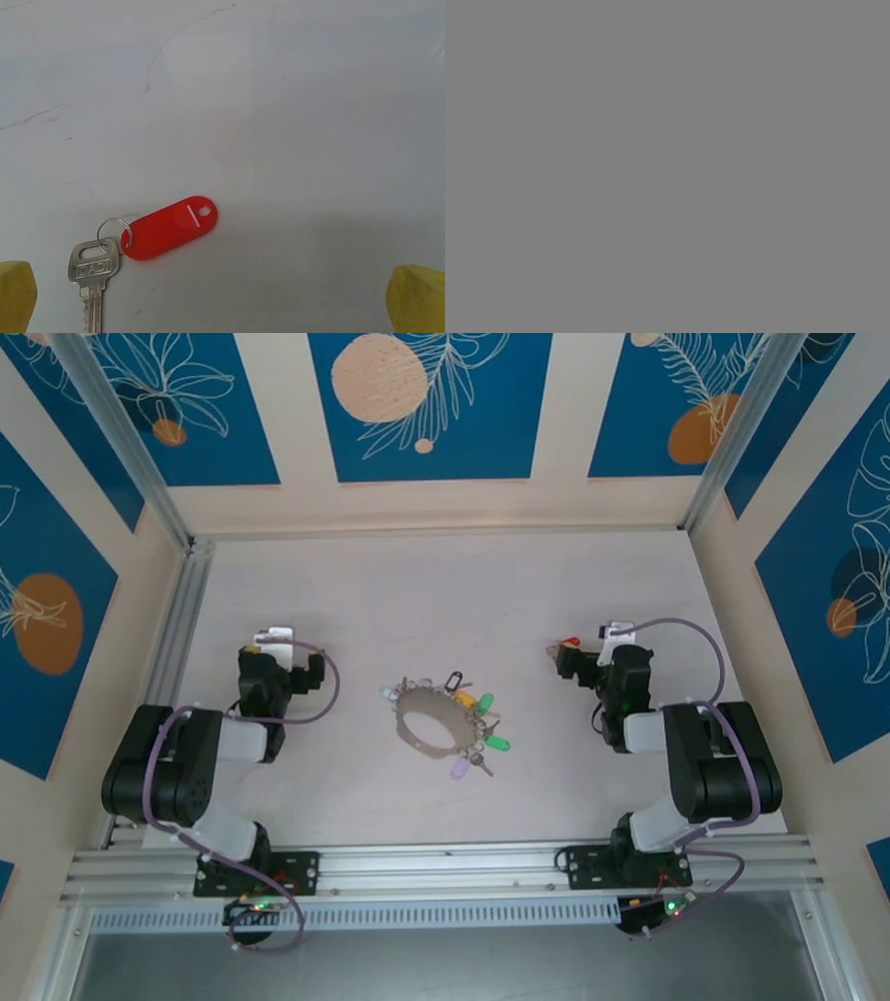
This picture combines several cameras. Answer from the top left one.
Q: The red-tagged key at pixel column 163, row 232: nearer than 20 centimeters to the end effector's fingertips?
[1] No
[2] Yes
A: 2
